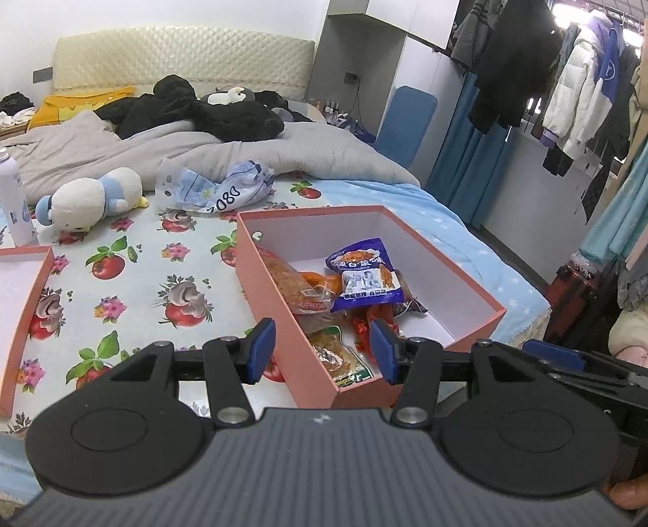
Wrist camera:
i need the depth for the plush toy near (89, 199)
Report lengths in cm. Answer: approx. 46.4cm
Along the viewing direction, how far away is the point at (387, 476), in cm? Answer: approx. 4.2cm
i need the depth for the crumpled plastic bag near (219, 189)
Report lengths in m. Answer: approx. 0.648m
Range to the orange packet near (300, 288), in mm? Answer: approx. 446mm
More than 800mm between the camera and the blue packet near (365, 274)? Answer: nope
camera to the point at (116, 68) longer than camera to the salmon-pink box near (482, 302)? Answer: yep
